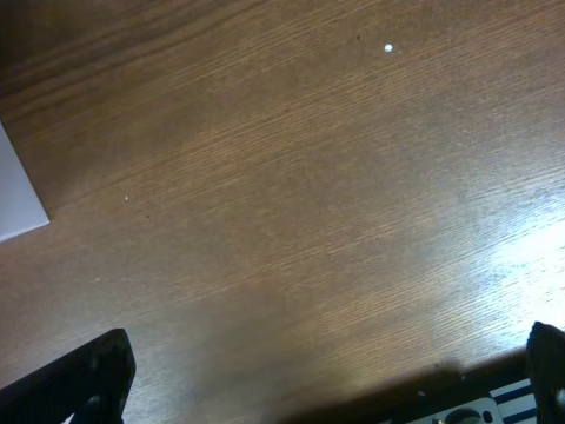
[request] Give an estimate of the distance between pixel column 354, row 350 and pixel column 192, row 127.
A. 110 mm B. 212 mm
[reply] B. 212 mm
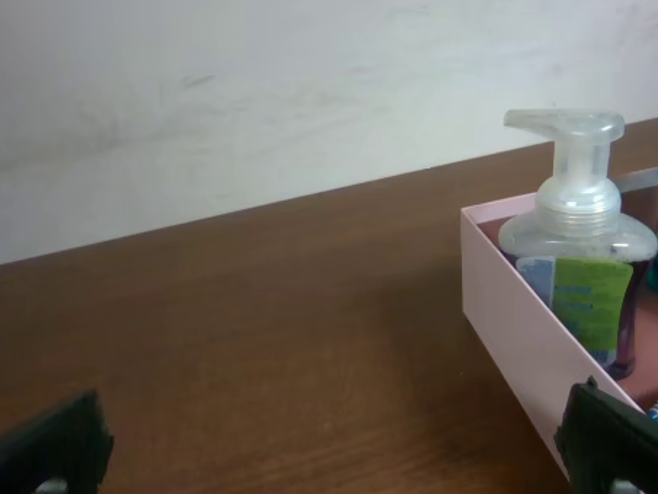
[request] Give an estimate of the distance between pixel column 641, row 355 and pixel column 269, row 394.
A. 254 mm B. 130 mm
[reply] A. 254 mm
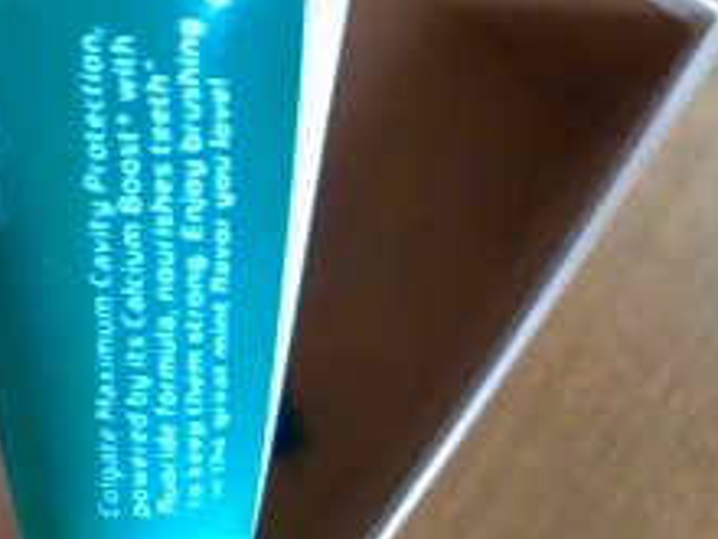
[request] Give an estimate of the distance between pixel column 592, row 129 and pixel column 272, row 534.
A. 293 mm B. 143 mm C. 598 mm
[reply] B. 143 mm
